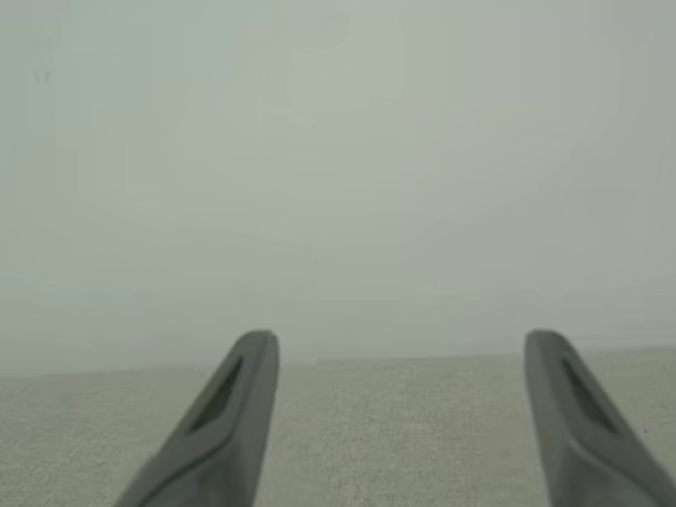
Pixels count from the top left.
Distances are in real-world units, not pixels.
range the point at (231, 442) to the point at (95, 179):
26.1 inches
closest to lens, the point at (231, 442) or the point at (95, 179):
the point at (231, 442)
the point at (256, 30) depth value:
23.8 inches
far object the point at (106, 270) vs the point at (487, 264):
the point at (106, 270)
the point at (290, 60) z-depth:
23.9 inches
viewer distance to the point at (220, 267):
27.5 inches
